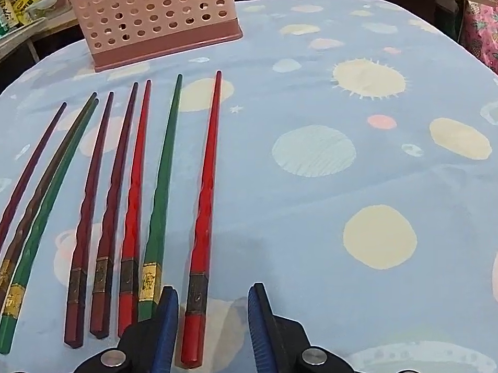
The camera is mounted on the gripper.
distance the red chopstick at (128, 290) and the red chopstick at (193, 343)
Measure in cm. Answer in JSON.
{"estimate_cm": 4}

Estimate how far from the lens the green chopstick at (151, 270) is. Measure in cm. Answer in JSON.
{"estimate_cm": 14}

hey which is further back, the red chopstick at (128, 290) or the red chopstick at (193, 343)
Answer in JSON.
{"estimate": "red chopstick at (128, 290)"}

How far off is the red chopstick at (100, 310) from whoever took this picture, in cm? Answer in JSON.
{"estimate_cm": 14}

